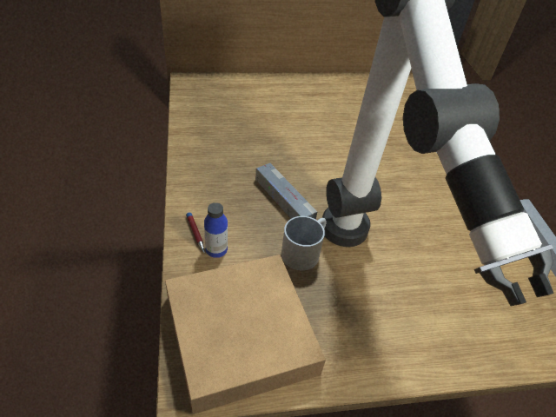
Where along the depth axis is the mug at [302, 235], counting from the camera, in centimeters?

Roughly 101.7 cm from the viewpoint.

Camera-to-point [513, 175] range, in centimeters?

263.9 cm from the camera.

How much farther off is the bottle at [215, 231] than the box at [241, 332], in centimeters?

Approximately 12.2 cm.

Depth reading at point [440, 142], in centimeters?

Roughly 58.8 cm.

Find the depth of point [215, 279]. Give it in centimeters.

About 87.4 cm.

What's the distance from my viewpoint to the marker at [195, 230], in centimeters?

101.3 cm.

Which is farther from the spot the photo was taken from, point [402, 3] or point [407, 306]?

Point [407, 306], by depth.

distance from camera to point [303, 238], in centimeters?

I'd estimate 102.3 cm.

